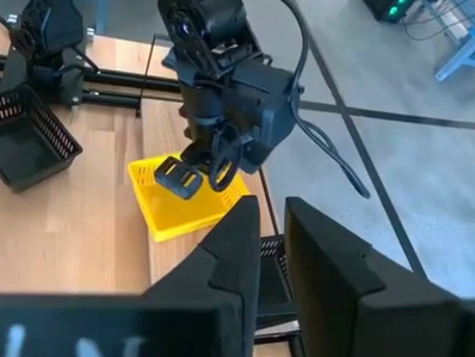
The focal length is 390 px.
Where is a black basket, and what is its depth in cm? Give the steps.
Location: (277, 312)
Edge pixels: (276, 235), (276, 324)
Size in the image = 324 − 235 = 89 px
Real size ≈ 11.9 cm
Distance from the camera = focal length × real size / size in the image = 390 × 11.9 / 89 = 52.1 cm
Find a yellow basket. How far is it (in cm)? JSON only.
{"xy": [177, 216], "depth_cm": 56.6}
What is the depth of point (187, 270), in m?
0.065
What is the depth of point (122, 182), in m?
0.628
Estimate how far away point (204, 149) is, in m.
0.489
